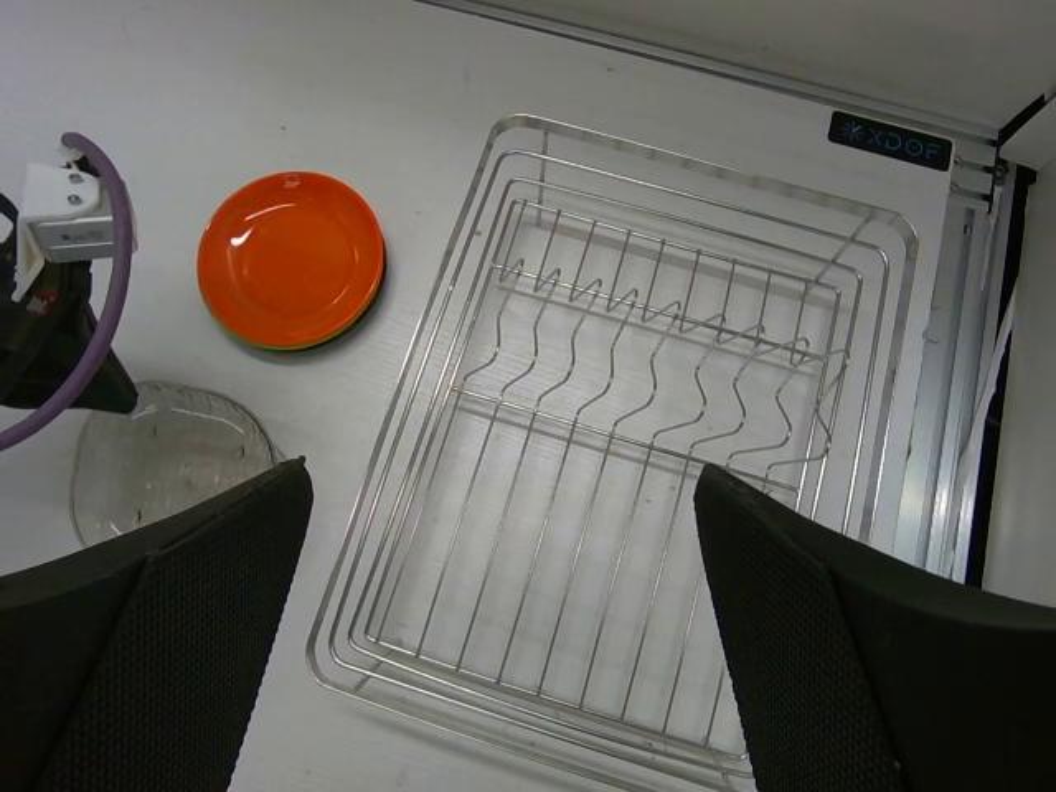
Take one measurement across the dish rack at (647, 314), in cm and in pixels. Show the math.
True size ≈ 50.2 cm
Edges: (531, 754), (730, 170)
Size in the image = √((730 − 531)² + (754 − 170)²) = 617 px
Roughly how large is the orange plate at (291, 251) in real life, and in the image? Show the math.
True size ≈ 15.2 cm
Edges: (198, 261), (383, 261)
Size in the image = 383 − 198 = 185 px
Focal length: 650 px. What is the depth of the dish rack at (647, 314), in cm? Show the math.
Depth = focal length × true size / size in the image = 650 × 50.2 / 617 = 52.9 cm
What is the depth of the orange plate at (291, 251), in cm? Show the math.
Depth = focal length × true size / size in the image = 650 × 15.2 / 185 = 53.4 cm
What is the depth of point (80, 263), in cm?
35.6
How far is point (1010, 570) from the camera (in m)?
0.51
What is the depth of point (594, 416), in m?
0.52
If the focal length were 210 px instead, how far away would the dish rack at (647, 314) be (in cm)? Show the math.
Depth = focal length × true size / size in the image = 210 × 50.2 / 617 = 17.1 cm
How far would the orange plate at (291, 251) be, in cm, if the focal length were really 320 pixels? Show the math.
Depth = focal length × true size / size in the image = 320 × 15.2 / 185 = 26.3 cm
